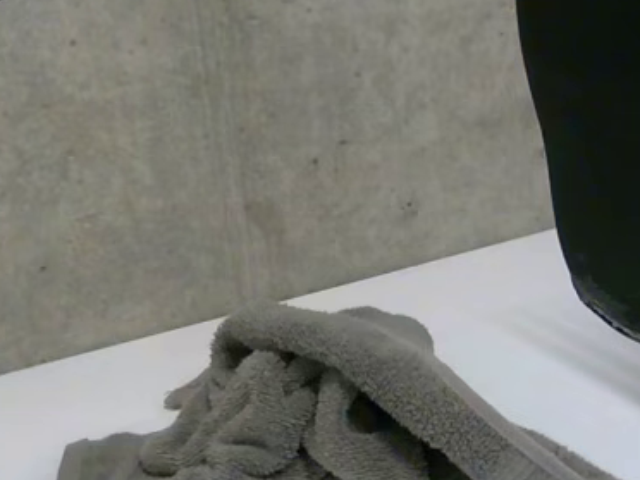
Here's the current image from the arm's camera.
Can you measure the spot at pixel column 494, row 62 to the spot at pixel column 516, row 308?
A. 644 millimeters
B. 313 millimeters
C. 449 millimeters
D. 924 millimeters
B

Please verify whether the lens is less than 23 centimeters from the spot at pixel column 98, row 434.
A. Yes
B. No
B

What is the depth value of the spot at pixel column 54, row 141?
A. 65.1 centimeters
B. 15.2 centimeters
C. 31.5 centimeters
A

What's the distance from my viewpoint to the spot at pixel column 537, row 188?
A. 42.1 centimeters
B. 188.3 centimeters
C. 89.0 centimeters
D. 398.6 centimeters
C

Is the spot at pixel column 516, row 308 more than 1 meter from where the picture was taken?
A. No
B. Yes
A

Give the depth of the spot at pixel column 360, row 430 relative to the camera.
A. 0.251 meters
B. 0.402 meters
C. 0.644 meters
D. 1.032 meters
B

